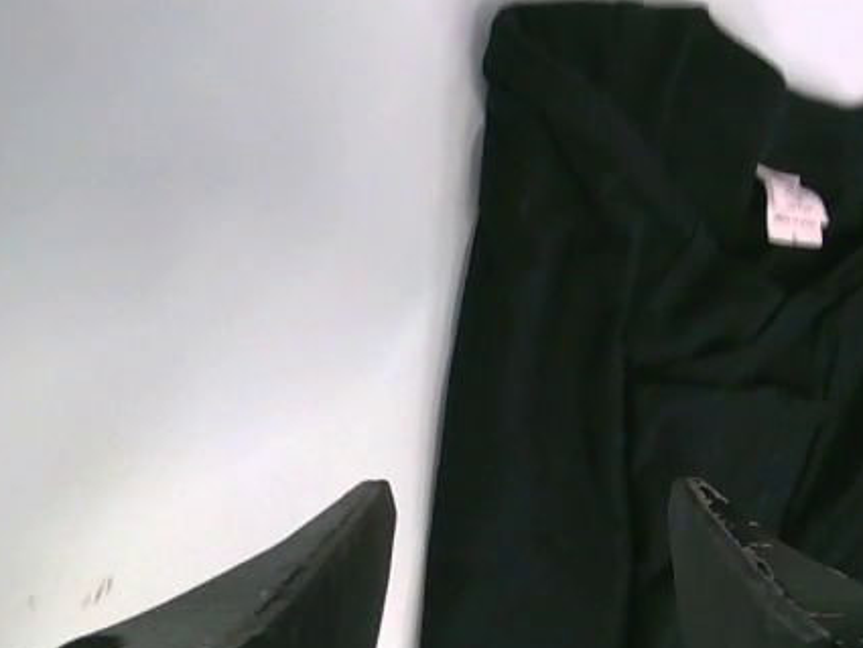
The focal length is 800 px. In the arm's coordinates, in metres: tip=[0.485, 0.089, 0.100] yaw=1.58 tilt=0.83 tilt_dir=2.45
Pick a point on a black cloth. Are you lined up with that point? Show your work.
Black cloth: pixel (644, 344)
Going straight down, the gripper lands at: (352, 402)
Error right in the image ≈ 0.101 m
Error up in the image ≈ 0.004 m
Image right, in the arm's axes = (cos(yaw), sin(yaw)) = (cos(1.58), sin(1.58)) = (-0.009, 1.000)
Image up, in the arm's axes = (-sin(yaw), cos(yaw)) = (-1.000, -0.009)
Move = error right * image right + error up * image up = 0.101 * (-0.009, 1.000) + 0.004 * (-1.000, -0.009) = (-0.005, 0.101) m
New position = tip + move = (0.485, 0.089) + (-0.005, 0.101) = (0.480, 0.190) m
Distance to move = sqrt((-0.005)^2 + 0.101^2) = 0.101 m
Lined up (within 0.02 m)? 0.101 >= 0.02, so no
